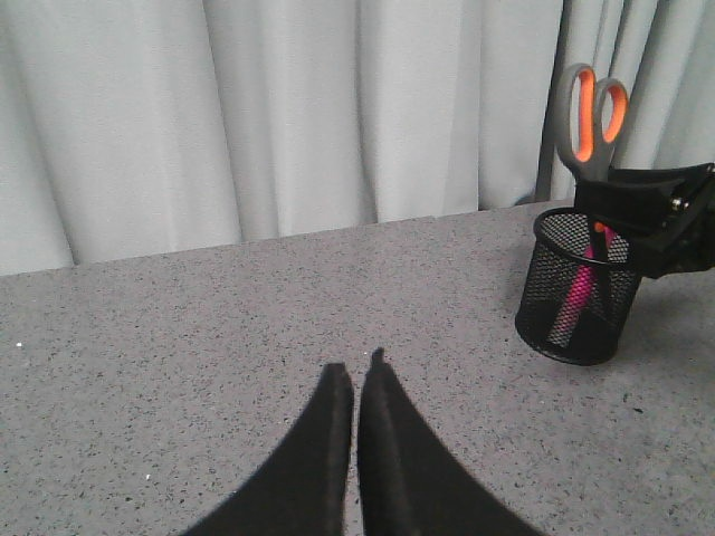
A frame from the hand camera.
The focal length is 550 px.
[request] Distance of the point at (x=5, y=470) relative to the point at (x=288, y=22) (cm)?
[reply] 38.4 centimeters
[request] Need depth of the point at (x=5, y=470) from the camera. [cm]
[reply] 33.7 centimeters
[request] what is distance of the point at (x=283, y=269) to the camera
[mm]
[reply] 538 millimeters
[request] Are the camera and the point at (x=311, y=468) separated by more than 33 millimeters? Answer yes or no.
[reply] yes
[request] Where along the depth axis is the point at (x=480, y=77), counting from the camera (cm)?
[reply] 57.9 centimeters
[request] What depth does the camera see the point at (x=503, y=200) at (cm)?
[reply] 71.3 centimeters
